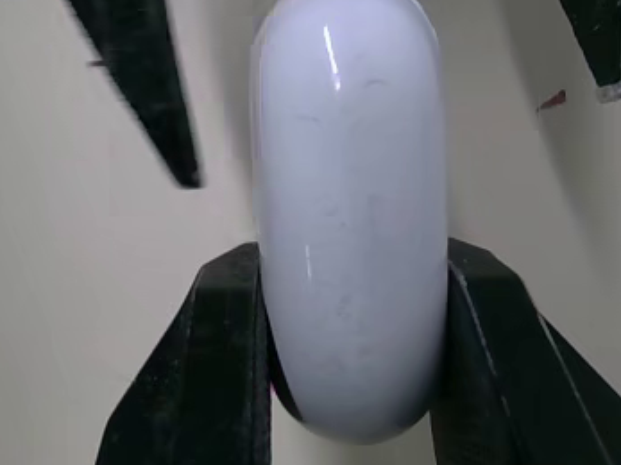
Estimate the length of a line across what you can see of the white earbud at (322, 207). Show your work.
Real size ≈ 2.0 cm
Opposite edges: (256, 209), (444, 204)
Apparent size = √((444 − 256)² + (209 − 204)²) = 188 px
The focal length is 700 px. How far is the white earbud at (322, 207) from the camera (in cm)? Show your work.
Depth = focal length × real size / apparent size = 700 × 2.0 / 188 = 7.4 cm
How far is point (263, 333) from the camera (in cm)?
7.4
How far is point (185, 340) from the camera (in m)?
0.070
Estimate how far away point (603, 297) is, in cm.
14.6
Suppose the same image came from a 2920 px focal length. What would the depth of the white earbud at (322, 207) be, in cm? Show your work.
Depth = focal length × real size / apparent size = 2920 × 2.0 / 188 = 31.1 cm
